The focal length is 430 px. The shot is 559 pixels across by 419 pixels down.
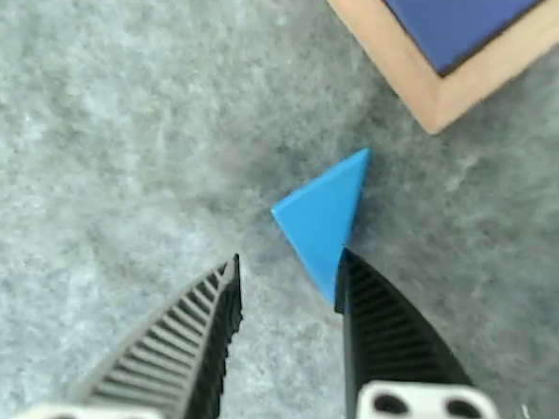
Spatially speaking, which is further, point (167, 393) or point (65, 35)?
point (65, 35)

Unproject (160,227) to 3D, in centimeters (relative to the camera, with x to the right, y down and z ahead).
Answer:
(-4.1, 0.6, 14.8)

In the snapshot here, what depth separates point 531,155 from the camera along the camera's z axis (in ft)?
0.41

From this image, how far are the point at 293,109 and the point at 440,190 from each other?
0.05 m

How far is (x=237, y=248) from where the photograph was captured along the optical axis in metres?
0.14

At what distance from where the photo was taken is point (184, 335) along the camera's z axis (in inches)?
3.67

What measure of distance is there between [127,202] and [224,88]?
0.169 feet

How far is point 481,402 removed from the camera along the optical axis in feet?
0.24

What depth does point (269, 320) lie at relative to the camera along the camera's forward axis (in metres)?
0.15

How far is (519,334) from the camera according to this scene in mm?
133

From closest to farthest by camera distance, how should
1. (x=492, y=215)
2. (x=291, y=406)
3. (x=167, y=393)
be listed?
1. (x=167, y=393)
2. (x=492, y=215)
3. (x=291, y=406)

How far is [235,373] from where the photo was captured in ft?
0.50

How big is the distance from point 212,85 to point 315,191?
48mm

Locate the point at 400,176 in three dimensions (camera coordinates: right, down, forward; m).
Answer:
(0.037, -0.010, 0.132)

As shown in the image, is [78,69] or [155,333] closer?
[155,333]

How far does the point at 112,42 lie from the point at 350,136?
0.08 m

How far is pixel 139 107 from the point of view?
14.4 cm

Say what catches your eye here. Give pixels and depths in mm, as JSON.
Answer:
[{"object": "grey bench", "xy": [95, 101], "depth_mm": 146}, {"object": "small light blue triangle", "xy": [321, 220], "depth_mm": 130}, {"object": "square wooden tray", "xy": [437, 101], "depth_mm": 119}]
